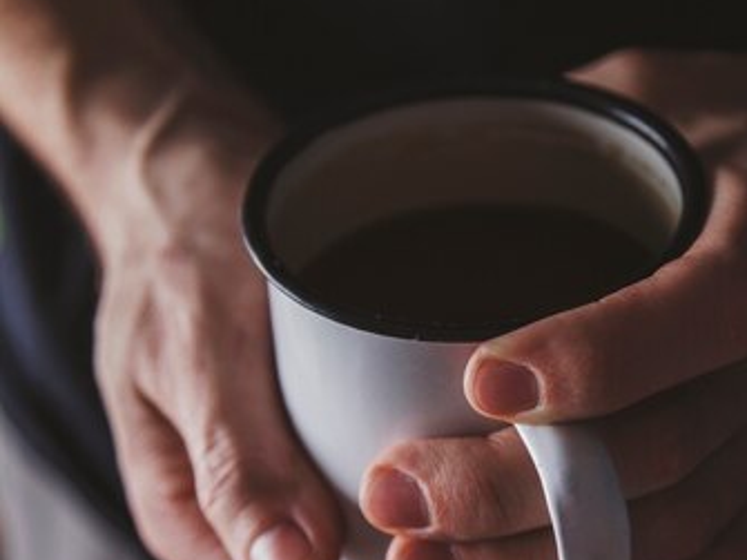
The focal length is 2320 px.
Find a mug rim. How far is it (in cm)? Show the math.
Pixel: (460, 92)
Opposite edges: (241, 226), (683, 137)
Apparent span = √((683 - 241)² + (226 - 137)²) = 451 px
True span ≈ 8.1 cm
Distance from the camera = focal length × true span / apparent span = 2320 × 8.1 / 451 = 41.7 cm
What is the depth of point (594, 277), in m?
0.44
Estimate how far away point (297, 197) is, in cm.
42.5
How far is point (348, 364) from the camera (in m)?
0.39
